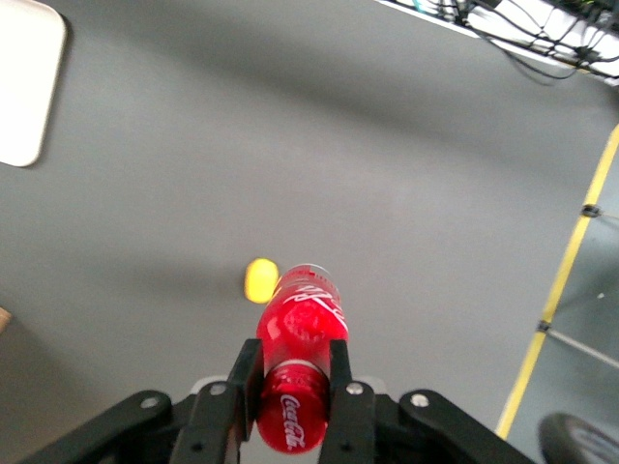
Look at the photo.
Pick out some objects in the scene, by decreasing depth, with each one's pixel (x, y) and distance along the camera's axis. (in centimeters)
- yellow plastic object: [262, 275]; 63.8 cm
- white rectangular tray: [32, 34]; 60.5 cm

